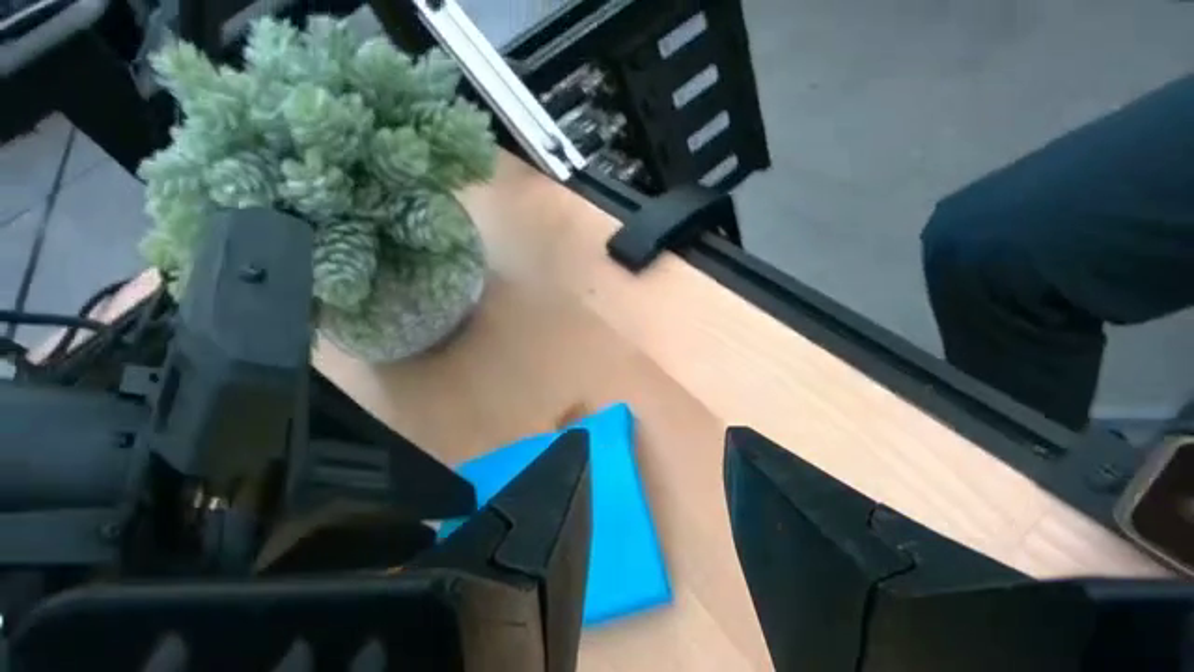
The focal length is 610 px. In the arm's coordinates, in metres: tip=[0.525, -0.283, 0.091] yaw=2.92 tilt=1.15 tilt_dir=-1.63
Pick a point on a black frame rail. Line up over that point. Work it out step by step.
Black frame rail: pixel (859, 336)
Where the gripper would land: (749, 615)
Error right in the image ≈ 0.055 m
Error up in the image ≈ 0.088 m
Image right, in the arm's axes = (cos(yaw), sin(yaw)) = (cos(2.92), sin(2.92)) = (-0.976, 0.220)
Image up, in the arm's axes = (-sin(yaw), cos(yaw)) = (-0.220, -0.976)
Move = error right * image right + error up * image up = 0.055 * (-0.976, 0.220) + 0.088 * (-0.220, -0.976) = (-0.073, -0.074) m
Goal = tip + move = (0.525, -0.283) + (-0.073, -0.074) = (0.452, -0.357) m
Length of the move = sqrt((-0.073)^2 + (-0.074)^2) = 0.104 m
Lined up to begin with (within 0.02 m)? 0.104 >= 0.02, so no
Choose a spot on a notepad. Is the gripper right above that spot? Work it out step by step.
Notepad: pixel (607, 523)
Where the gripper would land: (749, 615)
Error right in the image ≈ -0.040 m
Error up in the image ≈ 0.034 m
Image right, in the arm's axes = (cos(yaw), sin(yaw)) = (cos(2.92), sin(2.92)) = (-0.976, 0.220)
Image up, in the arm's axes = (-sin(yaw), cos(yaw)) = (-0.220, -0.976)
Move = error right * image right + error up * image up = -0.040 * (-0.976, 0.220) + 0.034 * (-0.220, -0.976) = (0.032, -0.042) m
Goal = tip + move = (0.525, -0.283) + (0.032, -0.042) = (0.557, -0.325) m
Length of the move = sqrt(0.032^2 + (-0.042)^2) = 0.053 m
Lined up (within 0.02 m)? 0.053 >= 0.02, so no
